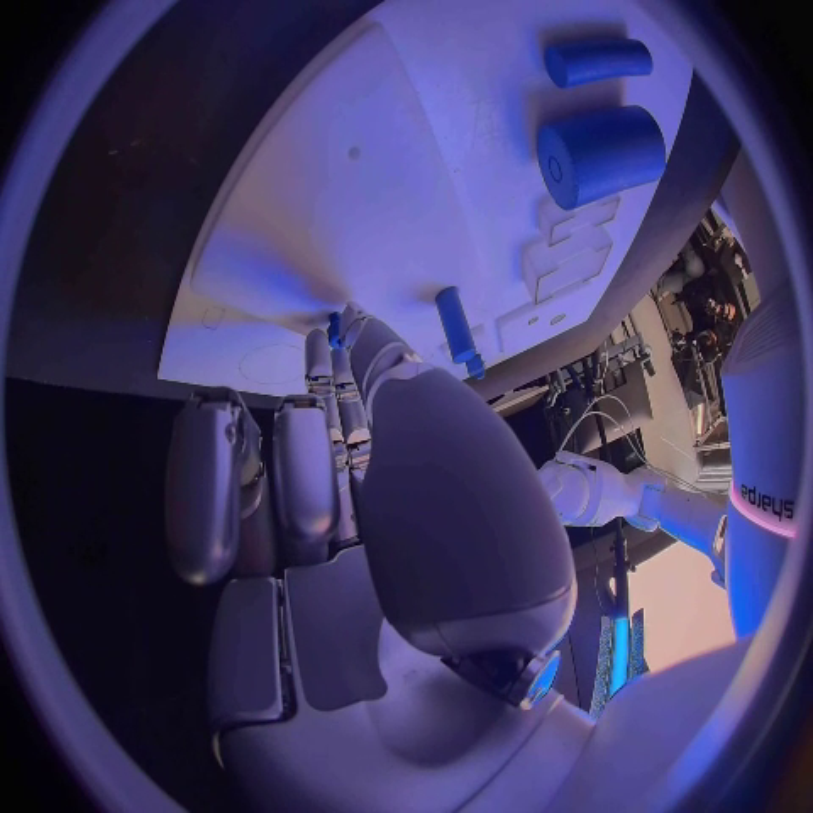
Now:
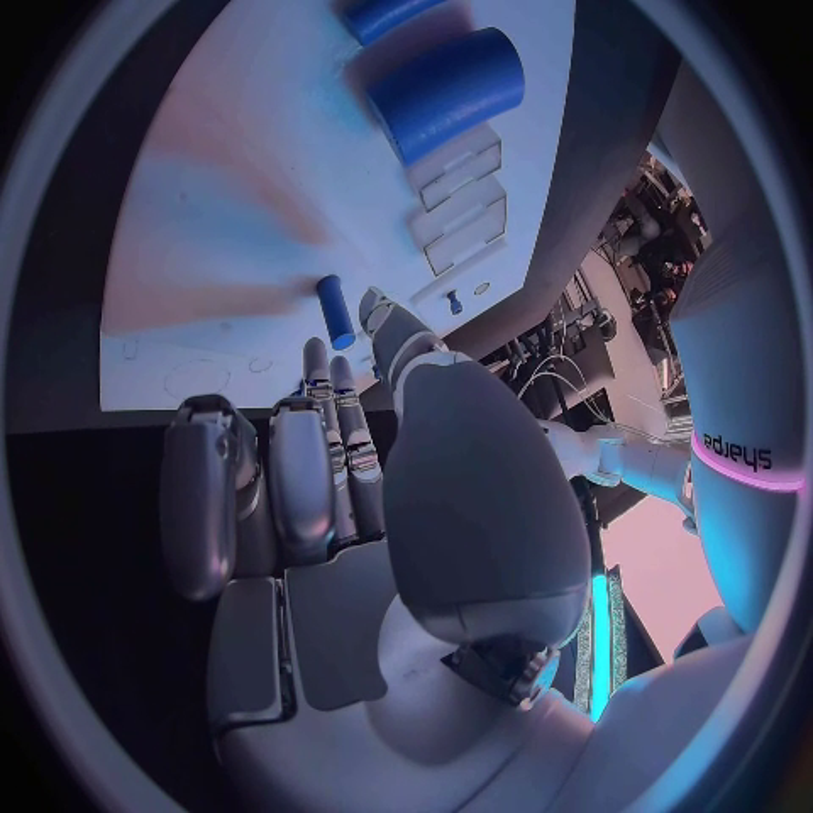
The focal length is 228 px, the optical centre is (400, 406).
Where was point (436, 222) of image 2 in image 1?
[552, 256]
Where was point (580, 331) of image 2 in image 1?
[621, 365]
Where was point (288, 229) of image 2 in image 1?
[428, 230]
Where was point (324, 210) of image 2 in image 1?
[465, 221]
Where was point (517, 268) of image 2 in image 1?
[589, 303]
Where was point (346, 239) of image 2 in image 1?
[471, 254]
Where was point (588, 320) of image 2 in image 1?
[630, 356]
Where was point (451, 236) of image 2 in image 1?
[560, 271]
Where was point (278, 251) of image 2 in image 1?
[410, 249]
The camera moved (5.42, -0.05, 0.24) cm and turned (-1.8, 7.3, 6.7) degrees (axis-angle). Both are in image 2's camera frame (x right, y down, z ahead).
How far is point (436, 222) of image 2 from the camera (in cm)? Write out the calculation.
Same point in image 1: (552, 256)
Lens distortion: too large to triangulate
Depth by eye ≈ 13.0 cm
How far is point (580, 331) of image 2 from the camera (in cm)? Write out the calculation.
Same point in image 1: (621, 365)
Lens distortion: too large to triangulate
Depth by eye ≈ 122.4 cm
